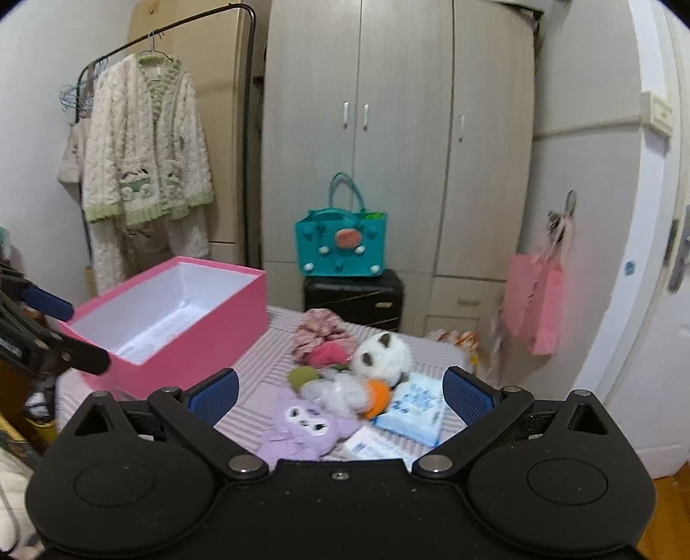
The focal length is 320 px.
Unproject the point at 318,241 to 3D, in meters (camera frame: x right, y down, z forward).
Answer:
(-0.069, -0.195, 1.055)

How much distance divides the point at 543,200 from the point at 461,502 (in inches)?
49.34

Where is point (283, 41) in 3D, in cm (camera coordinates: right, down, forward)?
(-20.7, -97.1, 90.6)

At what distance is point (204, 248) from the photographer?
136.9 cm

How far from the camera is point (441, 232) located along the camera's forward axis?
1187 millimetres

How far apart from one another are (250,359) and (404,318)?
981 millimetres

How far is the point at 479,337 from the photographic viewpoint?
129.6cm

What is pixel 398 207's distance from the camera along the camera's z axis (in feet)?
3.814

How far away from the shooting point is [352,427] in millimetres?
344

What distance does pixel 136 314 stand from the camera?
0.478 metres

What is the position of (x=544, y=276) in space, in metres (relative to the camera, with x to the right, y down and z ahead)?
(0.617, -0.069, 0.825)

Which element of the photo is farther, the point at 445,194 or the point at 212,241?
the point at 212,241

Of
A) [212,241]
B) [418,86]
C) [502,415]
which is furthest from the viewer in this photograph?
[212,241]

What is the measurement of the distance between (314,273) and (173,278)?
1.973 feet

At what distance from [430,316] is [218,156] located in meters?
1.150

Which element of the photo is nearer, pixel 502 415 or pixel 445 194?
pixel 502 415

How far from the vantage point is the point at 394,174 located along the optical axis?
1.109m

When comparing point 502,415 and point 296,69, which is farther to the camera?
point 296,69

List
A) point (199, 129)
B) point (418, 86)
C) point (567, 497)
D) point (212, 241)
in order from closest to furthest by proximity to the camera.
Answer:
point (567, 497)
point (418, 86)
point (199, 129)
point (212, 241)

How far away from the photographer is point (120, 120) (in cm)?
74.4

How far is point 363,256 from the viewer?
3.520ft

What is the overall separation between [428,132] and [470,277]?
60.6 centimetres

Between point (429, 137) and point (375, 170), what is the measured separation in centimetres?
24.1
